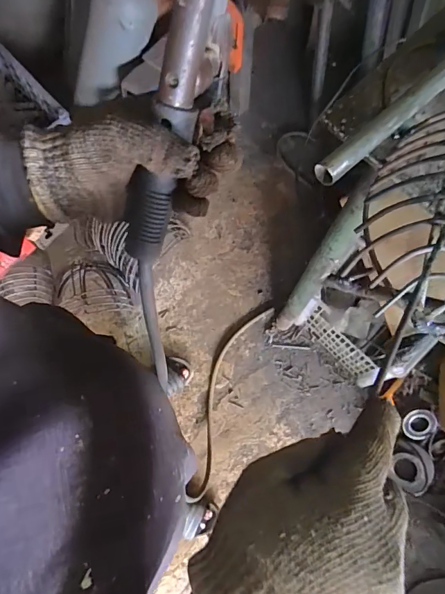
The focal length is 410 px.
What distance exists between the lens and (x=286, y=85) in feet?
5.699

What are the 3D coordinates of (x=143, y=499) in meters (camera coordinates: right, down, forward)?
(-0.051, 0.131, 0.261)

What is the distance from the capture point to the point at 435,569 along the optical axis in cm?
105.5

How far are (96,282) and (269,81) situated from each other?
111.3 centimetres

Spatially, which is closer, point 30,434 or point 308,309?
point 30,434

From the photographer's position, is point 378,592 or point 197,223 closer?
point 378,592

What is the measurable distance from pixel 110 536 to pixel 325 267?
0.634 m

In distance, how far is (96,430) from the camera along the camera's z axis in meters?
0.242

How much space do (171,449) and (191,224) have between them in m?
1.160

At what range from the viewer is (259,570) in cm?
17.8

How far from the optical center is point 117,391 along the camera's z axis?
0.279 metres

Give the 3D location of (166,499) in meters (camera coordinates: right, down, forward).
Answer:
(-0.041, 0.144, 0.288)

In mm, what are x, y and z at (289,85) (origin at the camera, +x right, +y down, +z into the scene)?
(274, -870, 1737)

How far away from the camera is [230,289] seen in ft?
4.377

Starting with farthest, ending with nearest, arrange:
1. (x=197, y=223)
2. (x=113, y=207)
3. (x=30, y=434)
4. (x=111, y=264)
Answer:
(x=197, y=223), (x=111, y=264), (x=113, y=207), (x=30, y=434)

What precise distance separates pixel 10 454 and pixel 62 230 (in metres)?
1.259

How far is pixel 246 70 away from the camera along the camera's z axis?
133.5cm

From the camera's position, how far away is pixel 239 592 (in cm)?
17.9

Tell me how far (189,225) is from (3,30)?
3.576 ft

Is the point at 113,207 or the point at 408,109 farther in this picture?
the point at 408,109

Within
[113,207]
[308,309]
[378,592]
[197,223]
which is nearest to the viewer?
[378,592]

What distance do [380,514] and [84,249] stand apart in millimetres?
1294

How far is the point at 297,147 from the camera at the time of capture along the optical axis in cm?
148.2
